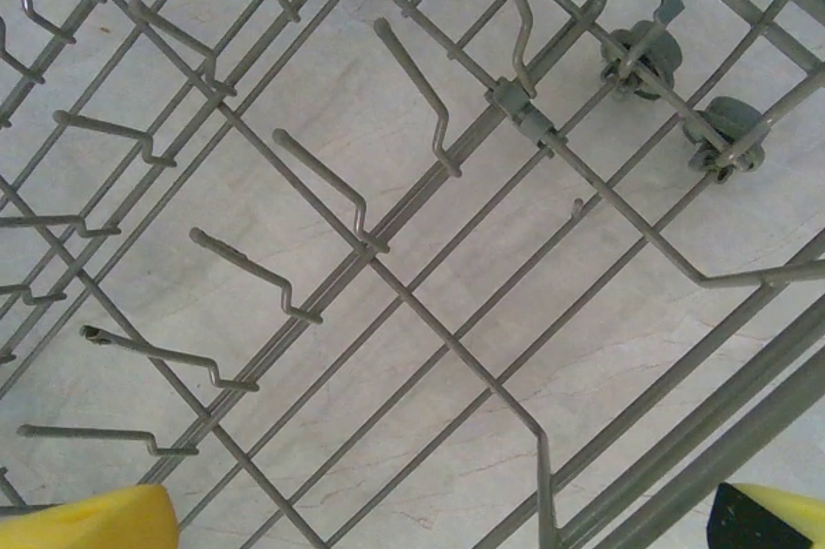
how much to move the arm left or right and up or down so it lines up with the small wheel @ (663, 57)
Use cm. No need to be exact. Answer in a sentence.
The offset is 9 centimetres right and 7 centimetres up.
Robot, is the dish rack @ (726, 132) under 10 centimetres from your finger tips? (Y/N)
N
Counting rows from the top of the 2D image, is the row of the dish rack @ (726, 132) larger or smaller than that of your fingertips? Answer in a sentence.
The row number is smaller for the dish rack @ (726, 132).
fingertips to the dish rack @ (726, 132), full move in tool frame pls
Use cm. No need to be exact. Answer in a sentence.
The fingertips will meet the dish rack @ (726, 132) after a gripper-frame move of 11 centimetres right, 4 centimetres up and 15 centimetres forward.
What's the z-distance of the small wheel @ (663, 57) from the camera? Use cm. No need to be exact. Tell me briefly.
Roughly 22 centimetres.
